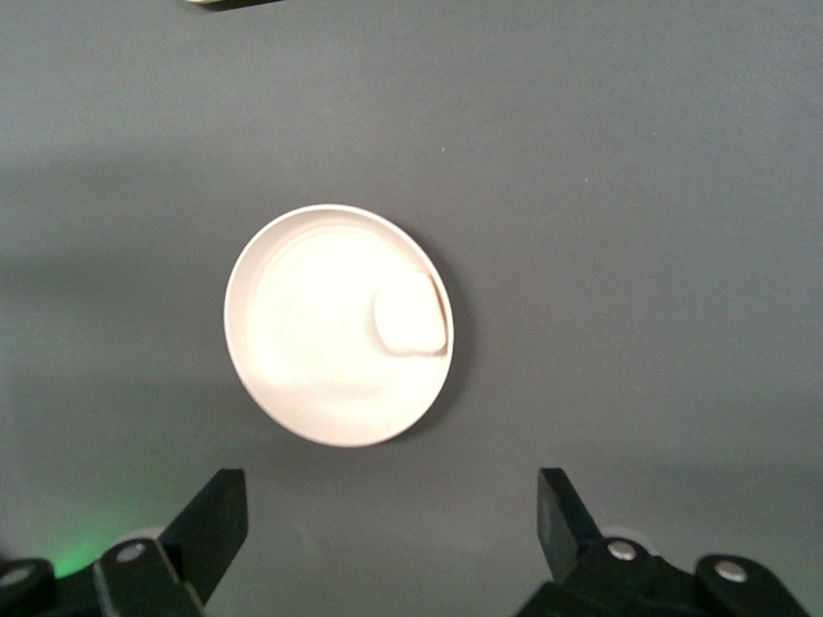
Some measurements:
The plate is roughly 193 millimetres across.
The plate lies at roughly 422 millimetres from the camera.
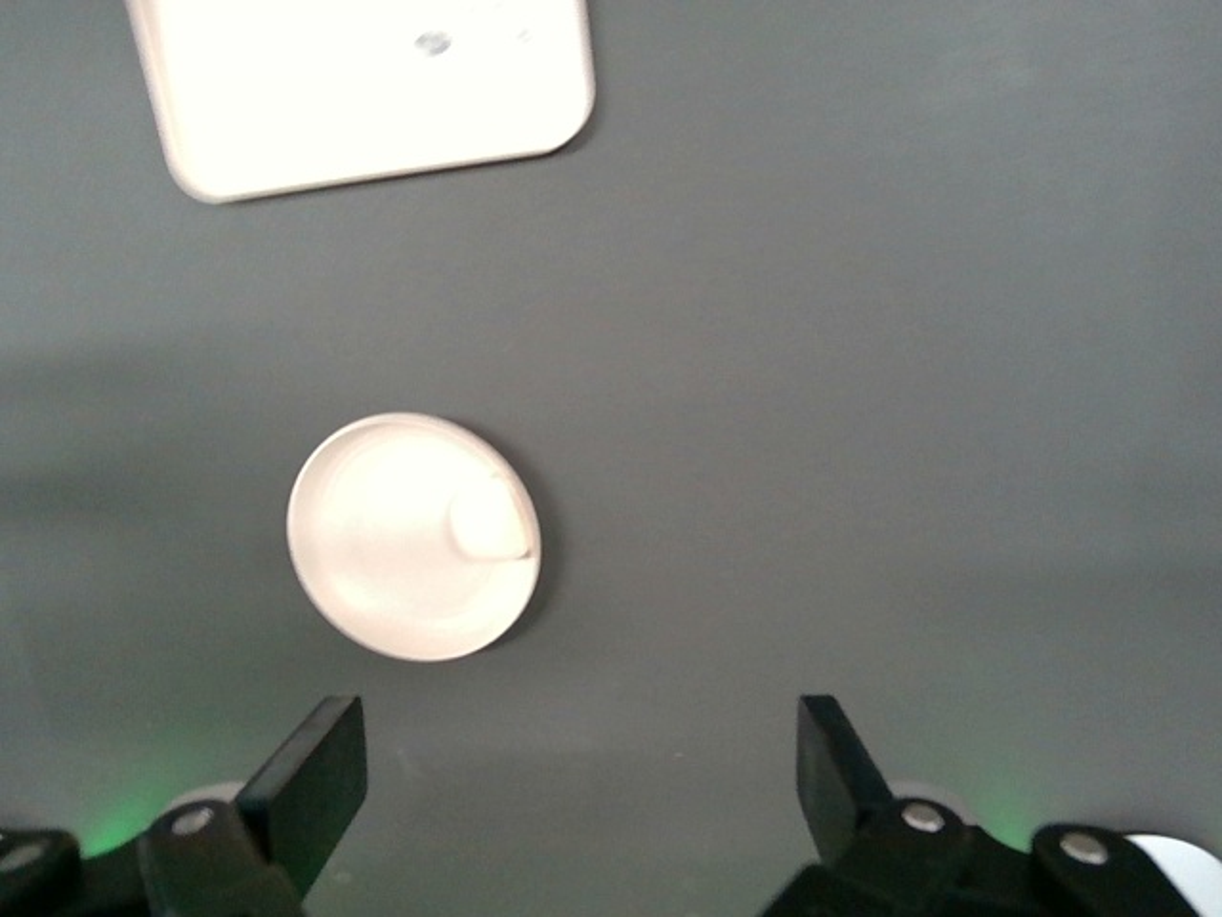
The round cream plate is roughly 196 millimetres across.
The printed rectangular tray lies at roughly 498 millimetres from the camera.
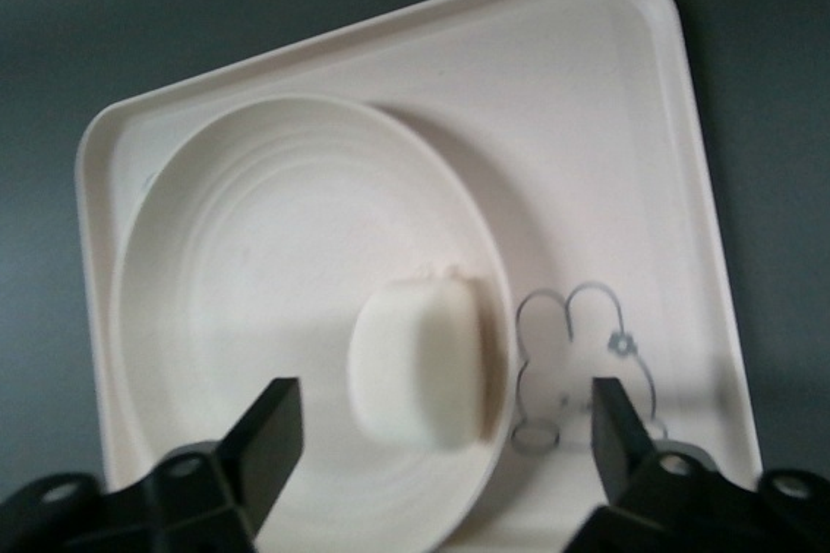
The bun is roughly 56 millimetres across.
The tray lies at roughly 211 millimetres from the camera.
